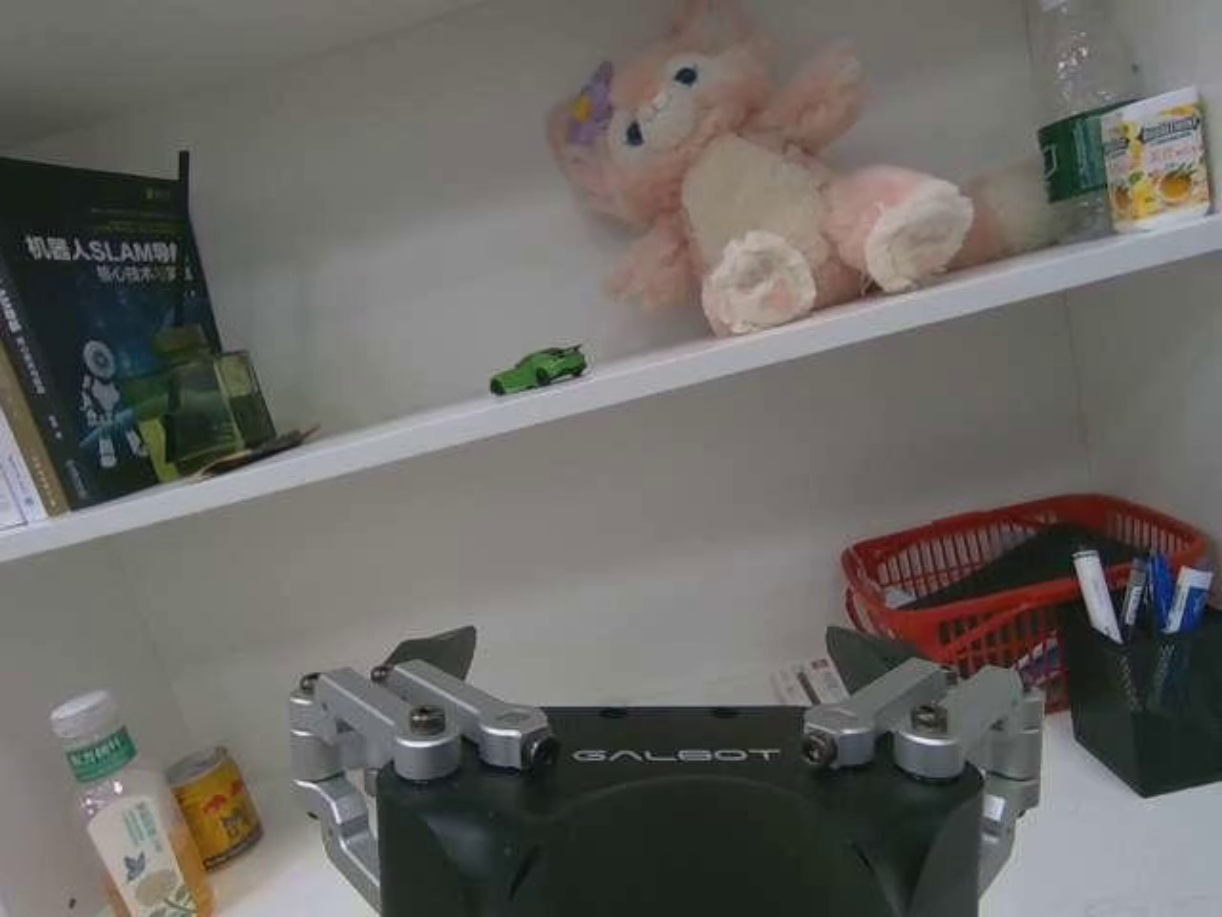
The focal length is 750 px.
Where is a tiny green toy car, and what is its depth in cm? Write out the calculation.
Location: (539, 369)
Edges: (489, 381), (586, 357)
Span in pixels = √((586 - 489)² + (381 - 357)²) = 100 px
Physical span ≈ 7.6 cm
Depth = focal length × physical span / span in pixels = 750 × 7.6 / 100 = 57.0 cm
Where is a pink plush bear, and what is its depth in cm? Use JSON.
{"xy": [755, 161], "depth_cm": 55.8}
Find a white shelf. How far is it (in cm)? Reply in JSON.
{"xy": [631, 383], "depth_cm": 46.8}
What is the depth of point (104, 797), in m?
0.567
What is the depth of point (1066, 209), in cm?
53.9
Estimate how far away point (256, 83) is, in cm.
66.0
